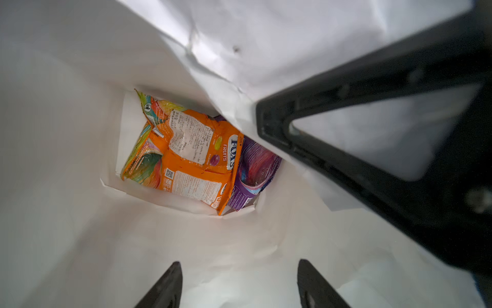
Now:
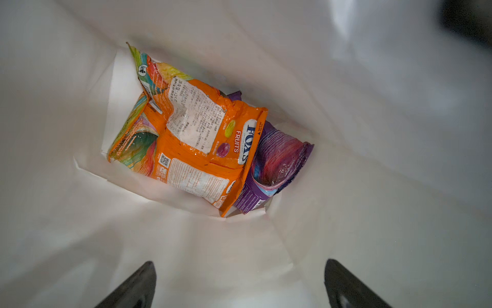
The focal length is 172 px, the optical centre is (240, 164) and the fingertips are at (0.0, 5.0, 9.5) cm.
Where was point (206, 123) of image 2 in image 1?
[199, 141]
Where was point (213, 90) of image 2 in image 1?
[202, 116]
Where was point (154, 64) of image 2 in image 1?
[156, 102]
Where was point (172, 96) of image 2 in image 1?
[172, 124]
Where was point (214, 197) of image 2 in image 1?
[211, 198]
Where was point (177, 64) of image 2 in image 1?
[173, 99]
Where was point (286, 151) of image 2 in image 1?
[264, 158]
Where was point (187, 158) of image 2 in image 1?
[187, 169]
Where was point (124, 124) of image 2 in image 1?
[133, 148]
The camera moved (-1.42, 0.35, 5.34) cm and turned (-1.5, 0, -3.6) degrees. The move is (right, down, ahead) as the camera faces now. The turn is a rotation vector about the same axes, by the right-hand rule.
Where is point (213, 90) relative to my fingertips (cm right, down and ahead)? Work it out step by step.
In image 1: (202, 116)
Lens distortion: small
Without the rotation = (202, 116) rotated by (1.5, 0, 3.6) degrees = (205, 109)
Disparity in y = 109 - 90 = 19 px
Pixels from centre = 109 - 164 = -55 px
Depth = (focal length · move down - pixels from centre · move ahead) / disparity = (172 · 0.35 - (-55) · 5.34) / 19 = (60.2 - (-293.7)) / 19 = 353.9 / 19 = 18.6 cm
Right of the camera ≈ -2.9 cm
Down from the camera ≈ -7.5 cm
Offset = (right, down, depth) - fingertips = (-2.9, -7.5, 18.6) - (0.0, 5.0, 9.5) = (-2.9, -12.5, 9.1) cm
Would the fingertips close on that exact spot? no
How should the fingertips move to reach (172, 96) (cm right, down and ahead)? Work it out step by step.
In image 1: (172, 124)
Lens distortion: small, but non-square pixels can throw off triangulation
Depth by eye ≈ 18.5 cm
Right of the camera ≈ -7.3 cm
Down from the camera ≈ -6.9 cm
Offset = (right, down, depth) - fingertips = (-7.3, -6.9, 18.5) - (0.0, 5.0, 9.5) = (-7.3, -11.9, 9.0) cm
Would the fingertips close on that exact spot? no
